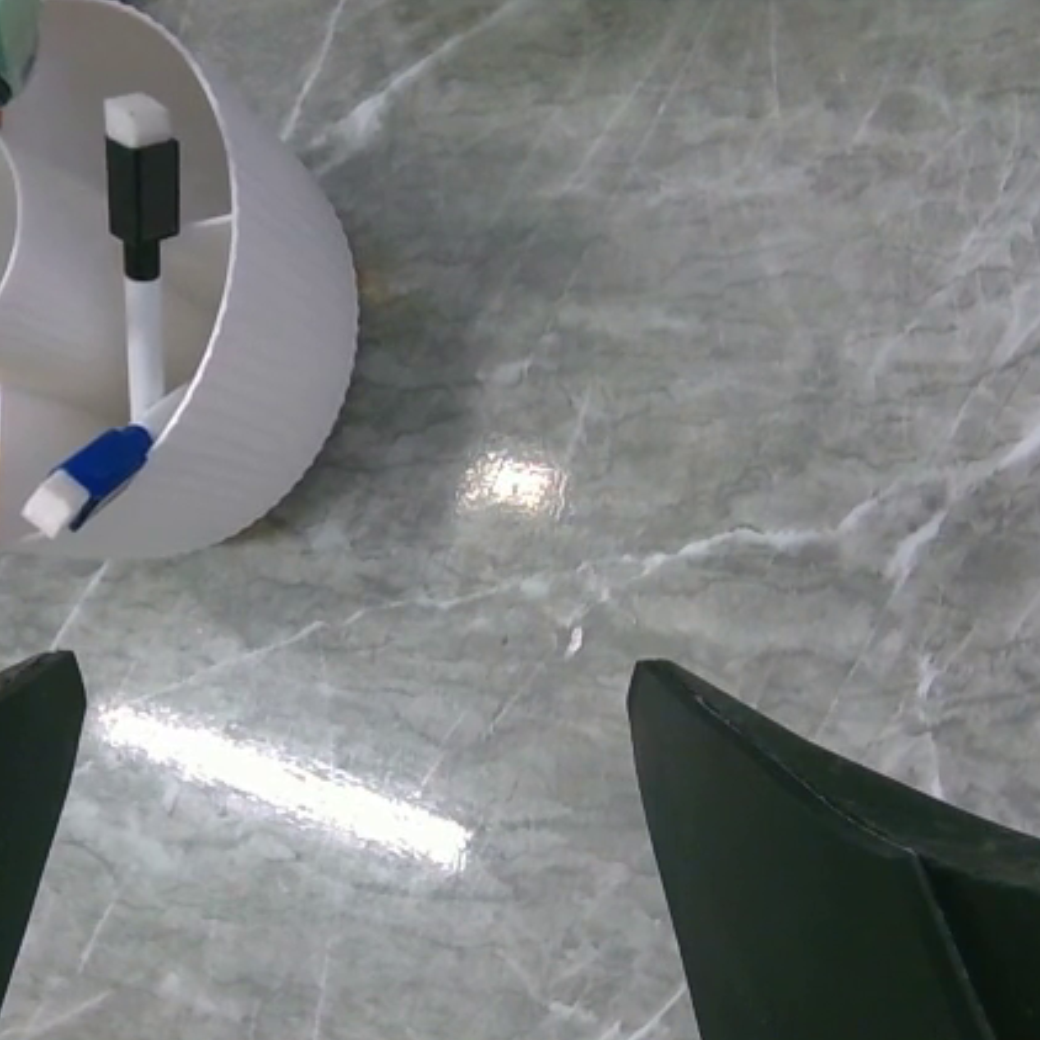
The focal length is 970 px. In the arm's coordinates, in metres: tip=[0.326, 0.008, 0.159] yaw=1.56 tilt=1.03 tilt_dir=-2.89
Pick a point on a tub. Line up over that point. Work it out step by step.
Tub: at (242, 292)
Going straight down, the gripper lands at: (575, 667)
Gap right in the picture ≈ -0.055 m
Gap up in the picture ≈ 0.089 m
Picture right, in the arm's axes = (cos(yaw), sin(yaw)) = (cos(1.56), sin(1.56)) = (0.011, 1.000)
Picture up, in the arm's axes = (-sin(yaw), cos(yaw)) = (-1.000, 0.011)
Move = gap right × picture right + gap up × picture up = -0.055 × (0.011, 1.000) + 0.089 × (-1.000, 0.011) = (-0.090, -0.054) m
Target = tip + move = (0.326, 0.008) + (-0.090, -0.054) = (0.236, -0.046) m
Length of the move = √((-0.090)² + (-0.054)²) = 0.105 m
Already lined up (within 0.02 m)? 0.105 ≥ 0.02, so no
